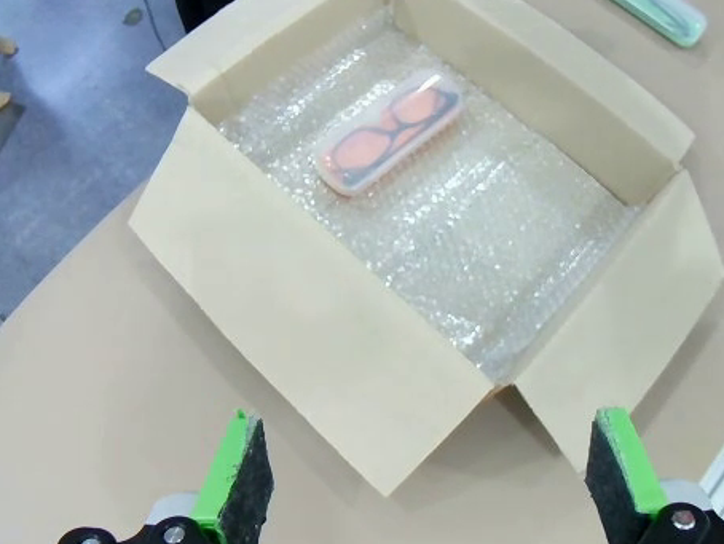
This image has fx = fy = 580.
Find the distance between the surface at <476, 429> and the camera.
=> Approx. 46.9 centimetres.
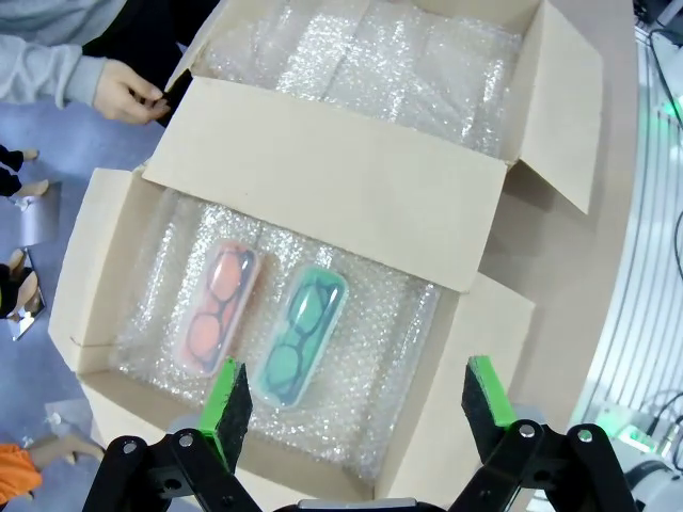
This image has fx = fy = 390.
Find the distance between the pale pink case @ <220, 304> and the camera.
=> Approx. 43.8 centimetres.
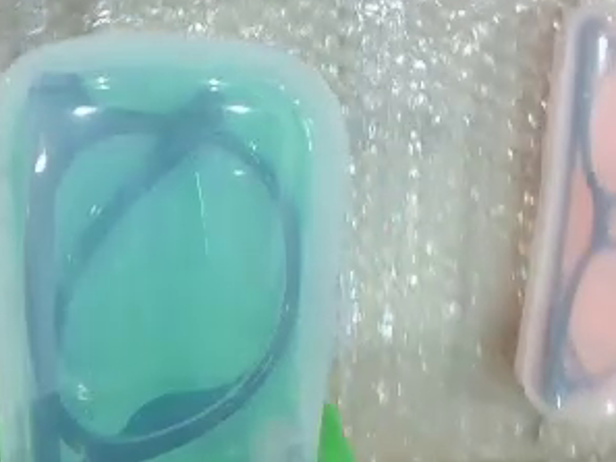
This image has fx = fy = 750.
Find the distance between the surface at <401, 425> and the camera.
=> Approx. 30.1 centimetres.
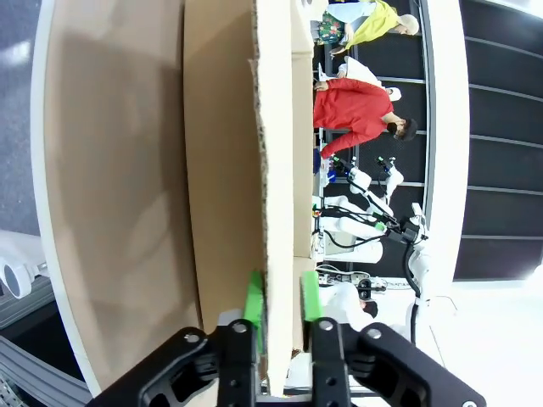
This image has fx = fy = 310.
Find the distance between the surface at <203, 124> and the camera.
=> Approx. 23.8 centimetres.
